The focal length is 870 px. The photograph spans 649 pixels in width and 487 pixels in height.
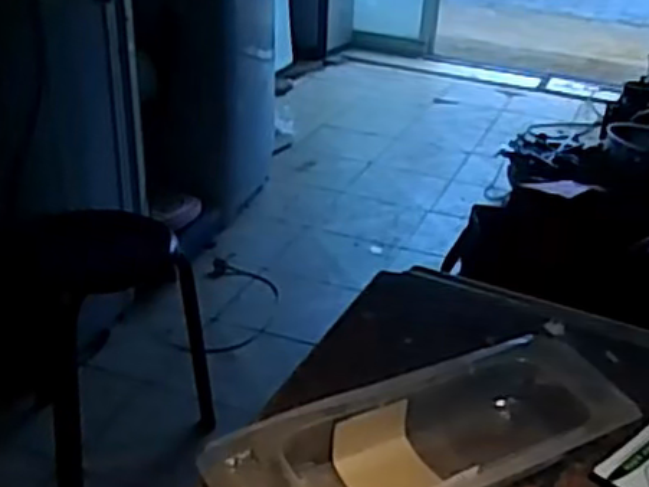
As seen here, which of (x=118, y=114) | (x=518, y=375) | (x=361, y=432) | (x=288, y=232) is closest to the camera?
(x=361, y=432)

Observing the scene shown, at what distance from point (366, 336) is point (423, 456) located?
0.125m

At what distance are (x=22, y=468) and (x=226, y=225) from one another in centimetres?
111.0

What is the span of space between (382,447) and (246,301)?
1768mm

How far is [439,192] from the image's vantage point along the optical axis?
2.959 meters

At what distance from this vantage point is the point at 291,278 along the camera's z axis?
238.9cm

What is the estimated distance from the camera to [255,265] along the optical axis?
2451 millimetres

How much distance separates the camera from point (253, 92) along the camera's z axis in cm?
274.5

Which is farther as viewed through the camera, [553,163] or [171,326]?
[553,163]

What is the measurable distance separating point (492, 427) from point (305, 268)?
1936 millimetres

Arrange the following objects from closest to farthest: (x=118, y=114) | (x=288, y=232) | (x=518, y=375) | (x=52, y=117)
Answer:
(x=518, y=375), (x=52, y=117), (x=118, y=114), (x=288, y=232)

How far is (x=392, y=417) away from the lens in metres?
0.499

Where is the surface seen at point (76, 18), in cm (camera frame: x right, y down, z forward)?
(-48.0, -43.4, 175.5)

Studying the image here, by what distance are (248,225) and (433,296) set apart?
2.030m

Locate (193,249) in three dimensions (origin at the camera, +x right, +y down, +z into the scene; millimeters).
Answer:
(-362, 20, 2436)

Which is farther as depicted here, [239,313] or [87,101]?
[239,313]

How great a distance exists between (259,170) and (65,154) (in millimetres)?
1073

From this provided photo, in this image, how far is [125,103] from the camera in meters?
1.992

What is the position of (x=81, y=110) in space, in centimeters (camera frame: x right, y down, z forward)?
(-49.4, -26.7, 181.7)

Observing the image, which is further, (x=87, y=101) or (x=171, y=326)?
(x=171, y=326)

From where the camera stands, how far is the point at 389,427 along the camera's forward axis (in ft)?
1.633

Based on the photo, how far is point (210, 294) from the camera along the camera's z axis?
2.266 metres

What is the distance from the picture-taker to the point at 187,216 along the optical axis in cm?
240.5
